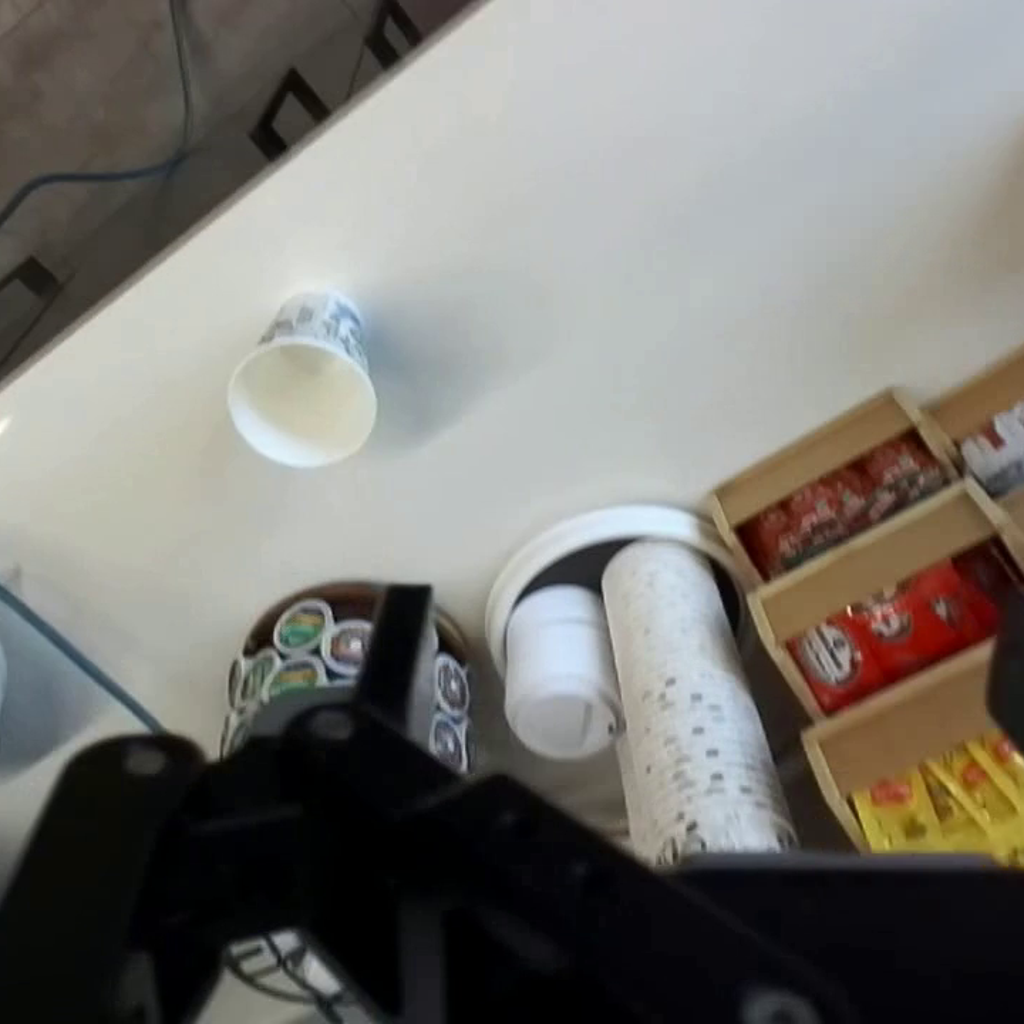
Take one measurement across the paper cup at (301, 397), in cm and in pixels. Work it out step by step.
Physical size ≈ 10.7 cm
Opposite edges: (284, 304), (314, 466)
Apparent size = √((314 - 284)² + (466 - 304)²) = 165 px
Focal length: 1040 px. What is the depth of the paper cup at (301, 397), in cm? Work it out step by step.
Depth = focal length × physical size / apparent size = 1040 × 10.7 / 165 = 67.4 cm
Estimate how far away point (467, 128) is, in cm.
64.9
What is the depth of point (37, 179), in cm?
143.5
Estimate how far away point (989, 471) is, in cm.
71.3
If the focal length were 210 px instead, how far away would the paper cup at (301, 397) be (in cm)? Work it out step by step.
Depth = focal length × physical size / apparent size = 210 × 10.7 / 165 = 13.6 cm
